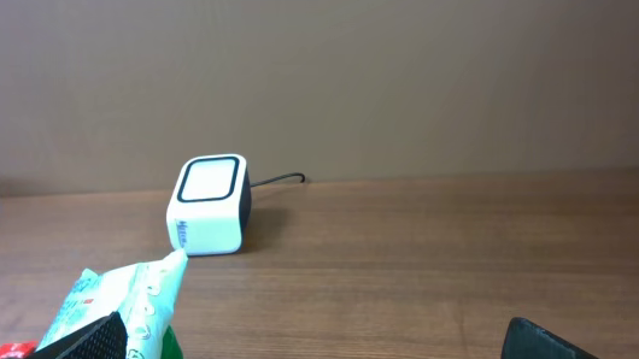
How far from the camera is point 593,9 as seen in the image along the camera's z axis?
497 mm

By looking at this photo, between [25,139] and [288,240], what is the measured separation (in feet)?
1.759

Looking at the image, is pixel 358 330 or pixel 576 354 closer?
pixel 576 354

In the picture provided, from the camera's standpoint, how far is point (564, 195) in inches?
20.23

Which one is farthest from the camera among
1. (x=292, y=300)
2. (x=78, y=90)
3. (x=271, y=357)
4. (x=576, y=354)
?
(x=78, y=90)

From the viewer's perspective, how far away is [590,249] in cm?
40.6

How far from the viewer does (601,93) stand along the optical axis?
53.7 centimetres

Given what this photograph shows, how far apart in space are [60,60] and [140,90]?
0.133 meters

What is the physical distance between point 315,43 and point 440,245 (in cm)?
32.2

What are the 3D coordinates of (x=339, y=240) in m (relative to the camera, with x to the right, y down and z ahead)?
(0.024, 0.074, 0.474)

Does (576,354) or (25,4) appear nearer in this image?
(576,354)

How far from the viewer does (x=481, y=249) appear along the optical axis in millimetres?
427

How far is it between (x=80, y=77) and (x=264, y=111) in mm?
302

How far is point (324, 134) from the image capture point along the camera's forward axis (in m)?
0.610

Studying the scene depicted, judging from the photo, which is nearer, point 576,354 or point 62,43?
point 576,354

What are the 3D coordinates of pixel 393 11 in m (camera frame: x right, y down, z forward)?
(0.098, -0.223, 0.527)

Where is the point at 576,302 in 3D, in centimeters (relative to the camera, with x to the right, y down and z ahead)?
(22.7, 10.9, 34.1)

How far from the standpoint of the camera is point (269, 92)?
59.2cm

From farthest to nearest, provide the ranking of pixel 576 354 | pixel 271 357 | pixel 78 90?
pixel 78 90 → pixel 271 357 → pixel 576 354

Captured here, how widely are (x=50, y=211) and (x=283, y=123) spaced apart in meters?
0.423

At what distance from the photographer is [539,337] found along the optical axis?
8.0 cm

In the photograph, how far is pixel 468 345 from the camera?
311 mm

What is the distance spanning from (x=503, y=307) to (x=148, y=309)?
0.292m
